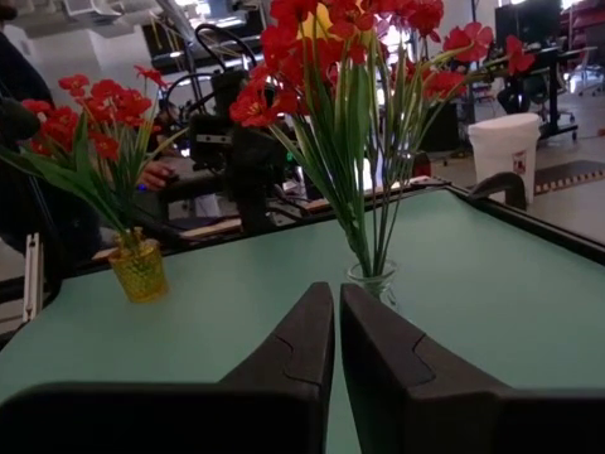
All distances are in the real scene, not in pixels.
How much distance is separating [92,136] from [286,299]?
312 millimetres

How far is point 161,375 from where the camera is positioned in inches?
16.32

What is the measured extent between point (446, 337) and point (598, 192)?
10.448 ft

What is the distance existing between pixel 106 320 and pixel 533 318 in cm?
51.1

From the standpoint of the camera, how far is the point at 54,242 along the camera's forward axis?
69.7 centimetres

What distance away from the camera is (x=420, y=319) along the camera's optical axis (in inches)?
16.51

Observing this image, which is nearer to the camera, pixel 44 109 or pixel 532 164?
pixel 44 109

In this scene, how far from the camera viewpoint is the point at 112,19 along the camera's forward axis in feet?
15.34

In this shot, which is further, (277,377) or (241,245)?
(241,245)

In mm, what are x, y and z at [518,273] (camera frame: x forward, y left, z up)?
(467, -246, -52)

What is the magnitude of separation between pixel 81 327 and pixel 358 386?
566 mm

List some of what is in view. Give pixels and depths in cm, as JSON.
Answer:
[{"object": "small yellow vase", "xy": [140, 270], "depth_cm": 57.3}]

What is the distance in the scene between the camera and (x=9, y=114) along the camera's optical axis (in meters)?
0.45

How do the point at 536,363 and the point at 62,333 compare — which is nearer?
the point at 536,363

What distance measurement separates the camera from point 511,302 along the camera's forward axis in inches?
16.45

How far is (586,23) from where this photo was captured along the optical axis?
14.783 feet

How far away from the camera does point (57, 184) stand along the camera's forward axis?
504 millimetres

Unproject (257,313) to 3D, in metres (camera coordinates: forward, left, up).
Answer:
(0.496, 0.054, -0.104)
